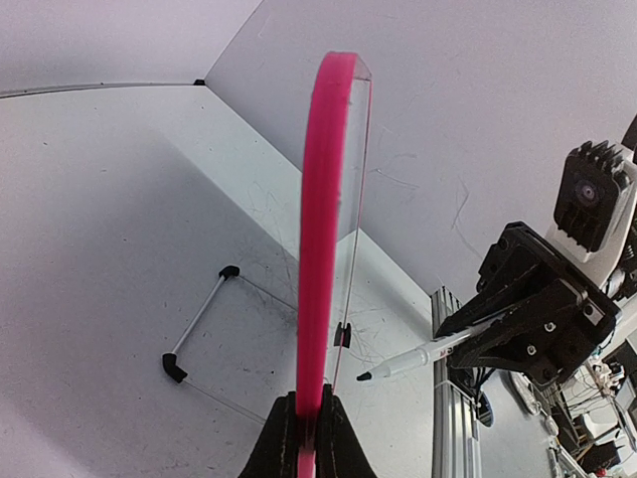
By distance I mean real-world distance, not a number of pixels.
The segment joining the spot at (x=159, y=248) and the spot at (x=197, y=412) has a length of 16.6 cm.
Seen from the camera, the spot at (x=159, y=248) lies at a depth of 31.9 cm.
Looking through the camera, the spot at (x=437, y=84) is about 60.6 cm away.
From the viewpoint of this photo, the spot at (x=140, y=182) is 35.8 cm away.
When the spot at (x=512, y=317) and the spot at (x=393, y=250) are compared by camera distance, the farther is the spot at (x=393, y=250).
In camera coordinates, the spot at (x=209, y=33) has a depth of 58.9 cm.
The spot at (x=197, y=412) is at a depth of 23.4 cm.
